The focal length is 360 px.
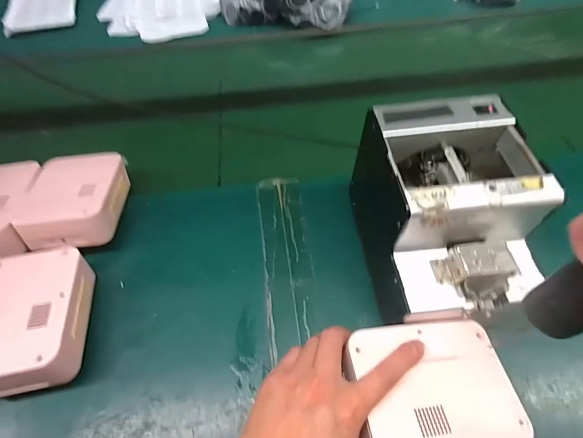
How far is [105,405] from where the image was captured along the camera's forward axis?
34.0cm

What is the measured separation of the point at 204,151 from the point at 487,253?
0.414m

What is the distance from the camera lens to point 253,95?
61.5 cm

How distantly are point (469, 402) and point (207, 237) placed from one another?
0.381 m

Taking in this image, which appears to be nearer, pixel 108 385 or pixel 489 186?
pixel 489 186

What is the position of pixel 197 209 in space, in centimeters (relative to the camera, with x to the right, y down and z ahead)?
(-14.3, -1.5, 54.4)

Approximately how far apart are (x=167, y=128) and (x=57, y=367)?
342 mm

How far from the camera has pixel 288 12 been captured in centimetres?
71.1

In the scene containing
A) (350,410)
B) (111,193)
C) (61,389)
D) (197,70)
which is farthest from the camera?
(197,70)

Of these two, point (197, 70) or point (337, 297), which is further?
point (197, 70)

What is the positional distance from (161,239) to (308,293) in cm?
21.4

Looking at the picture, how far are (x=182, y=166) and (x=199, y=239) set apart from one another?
0.371 ft

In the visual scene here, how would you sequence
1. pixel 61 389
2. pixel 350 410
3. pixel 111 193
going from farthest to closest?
pixel 111 193
pixel 61 389
pixel 350 410

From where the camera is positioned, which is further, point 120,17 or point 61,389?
point 120,17

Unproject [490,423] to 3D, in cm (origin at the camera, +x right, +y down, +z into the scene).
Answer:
(15.2, 15.7, 29.8)

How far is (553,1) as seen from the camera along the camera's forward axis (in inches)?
32.07

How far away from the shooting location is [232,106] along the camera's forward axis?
0.597 meters

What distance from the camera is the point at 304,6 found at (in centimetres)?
68.9

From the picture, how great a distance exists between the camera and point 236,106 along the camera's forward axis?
0.600 metres

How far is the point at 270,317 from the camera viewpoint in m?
0.389

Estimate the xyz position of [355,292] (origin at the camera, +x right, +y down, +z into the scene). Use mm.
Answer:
(68, 79, 403)

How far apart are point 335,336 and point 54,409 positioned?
0.904ft

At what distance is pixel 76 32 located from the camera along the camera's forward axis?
2.373ft
